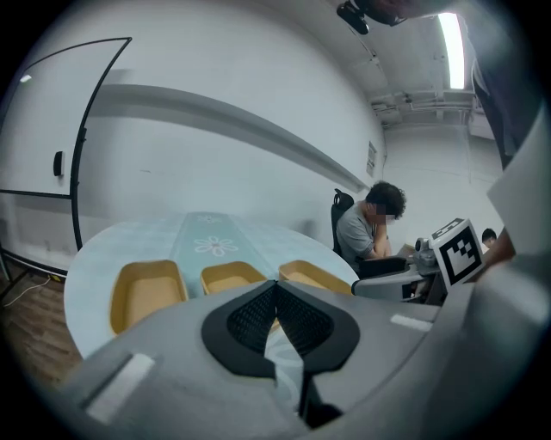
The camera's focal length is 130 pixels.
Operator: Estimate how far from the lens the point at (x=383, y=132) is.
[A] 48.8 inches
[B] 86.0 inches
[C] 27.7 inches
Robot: B
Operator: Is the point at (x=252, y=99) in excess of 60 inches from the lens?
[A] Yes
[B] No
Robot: B
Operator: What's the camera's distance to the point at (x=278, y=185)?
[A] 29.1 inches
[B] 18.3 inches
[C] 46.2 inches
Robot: C
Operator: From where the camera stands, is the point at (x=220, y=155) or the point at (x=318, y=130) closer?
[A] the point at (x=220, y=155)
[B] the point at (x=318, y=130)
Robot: A
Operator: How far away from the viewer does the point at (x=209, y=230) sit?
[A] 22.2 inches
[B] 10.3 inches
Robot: A
